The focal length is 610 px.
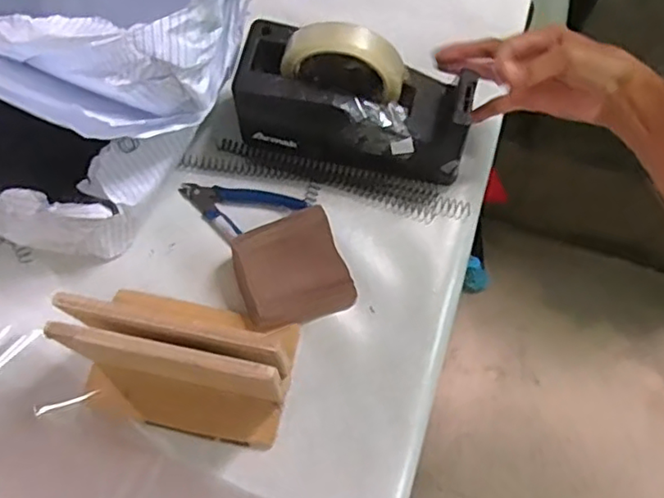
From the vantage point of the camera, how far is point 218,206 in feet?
1.81

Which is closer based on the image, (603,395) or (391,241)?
(391,241)

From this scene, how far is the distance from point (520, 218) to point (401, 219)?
894mm

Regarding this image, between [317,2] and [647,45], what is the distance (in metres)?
0.61

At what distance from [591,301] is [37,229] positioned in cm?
126.4

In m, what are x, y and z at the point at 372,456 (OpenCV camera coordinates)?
(0.032, 0.166, 0.487)

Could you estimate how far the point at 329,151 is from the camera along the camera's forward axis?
1.844 feet

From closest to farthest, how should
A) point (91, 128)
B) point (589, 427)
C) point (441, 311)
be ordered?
point (91, 128) < point (441, 311) < point (589, 427)

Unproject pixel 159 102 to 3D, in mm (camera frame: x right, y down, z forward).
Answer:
(-128, -108, 451)

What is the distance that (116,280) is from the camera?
53.6 centimetres

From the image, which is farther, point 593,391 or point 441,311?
point 593,391

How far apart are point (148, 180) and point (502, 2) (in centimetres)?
41.8

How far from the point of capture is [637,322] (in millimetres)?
1413

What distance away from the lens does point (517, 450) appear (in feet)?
4.31

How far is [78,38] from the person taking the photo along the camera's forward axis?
1.362 ft

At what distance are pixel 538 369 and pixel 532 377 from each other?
0.02 meters

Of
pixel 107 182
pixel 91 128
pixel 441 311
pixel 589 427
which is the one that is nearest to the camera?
pixel 91 128

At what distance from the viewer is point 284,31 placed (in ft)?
1.69

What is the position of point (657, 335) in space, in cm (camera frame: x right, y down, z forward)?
(75.5, 20.0, 141.3)

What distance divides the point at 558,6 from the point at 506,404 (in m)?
0.83

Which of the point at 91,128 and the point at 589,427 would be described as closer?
the point at 91,128

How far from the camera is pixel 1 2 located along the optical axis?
561 mm

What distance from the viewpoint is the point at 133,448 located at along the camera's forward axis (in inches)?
19.20
